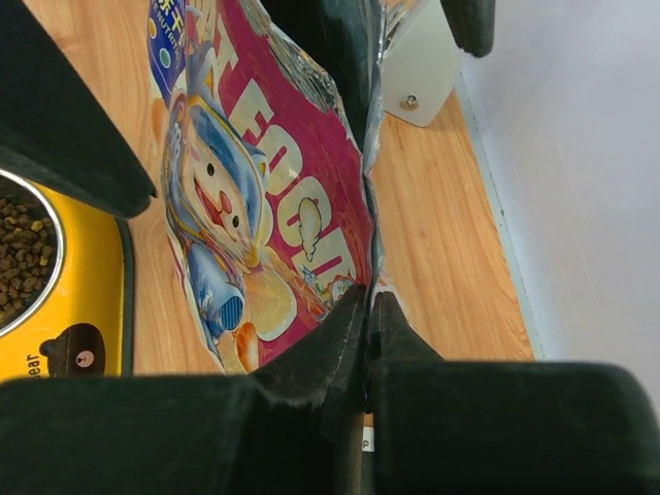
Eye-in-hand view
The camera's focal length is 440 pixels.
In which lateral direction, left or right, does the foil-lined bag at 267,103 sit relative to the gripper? Left, as far as I can tell.
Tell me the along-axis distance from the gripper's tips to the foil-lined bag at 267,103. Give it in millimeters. Looks like 51 mm.
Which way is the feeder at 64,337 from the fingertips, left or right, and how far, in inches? Maybe 8.9 in left.
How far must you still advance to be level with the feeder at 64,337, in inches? 2.6 in ahead.
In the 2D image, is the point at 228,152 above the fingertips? Yes.
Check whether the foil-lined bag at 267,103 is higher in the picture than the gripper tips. Yes.
